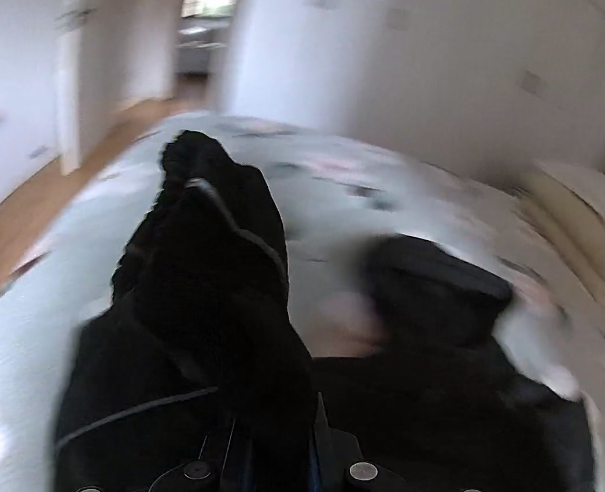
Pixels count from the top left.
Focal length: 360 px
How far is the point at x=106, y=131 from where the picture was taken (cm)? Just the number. 248.3
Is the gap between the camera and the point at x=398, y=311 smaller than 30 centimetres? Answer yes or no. no
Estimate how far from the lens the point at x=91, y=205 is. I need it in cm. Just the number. 63.1
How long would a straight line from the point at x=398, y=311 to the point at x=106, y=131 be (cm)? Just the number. 280.9
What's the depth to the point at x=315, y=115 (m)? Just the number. 1.982
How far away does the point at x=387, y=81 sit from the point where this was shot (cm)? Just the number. 183.2
